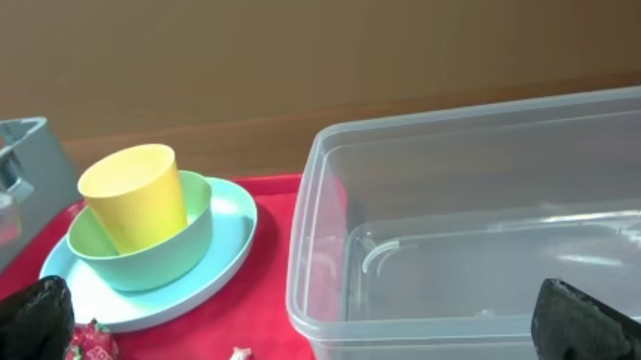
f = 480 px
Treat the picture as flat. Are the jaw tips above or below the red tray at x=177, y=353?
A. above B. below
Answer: A
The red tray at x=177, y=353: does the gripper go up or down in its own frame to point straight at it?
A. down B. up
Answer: A
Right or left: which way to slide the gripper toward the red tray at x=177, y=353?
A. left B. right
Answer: A
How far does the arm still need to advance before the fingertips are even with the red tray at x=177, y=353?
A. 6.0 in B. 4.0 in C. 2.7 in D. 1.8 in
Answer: A
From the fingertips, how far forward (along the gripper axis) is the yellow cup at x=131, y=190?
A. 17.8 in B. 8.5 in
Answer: B
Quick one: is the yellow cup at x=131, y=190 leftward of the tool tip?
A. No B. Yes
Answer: B
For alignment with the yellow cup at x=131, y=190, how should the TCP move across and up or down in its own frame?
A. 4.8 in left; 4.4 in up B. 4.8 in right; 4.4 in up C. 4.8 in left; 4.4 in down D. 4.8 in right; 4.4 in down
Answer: C
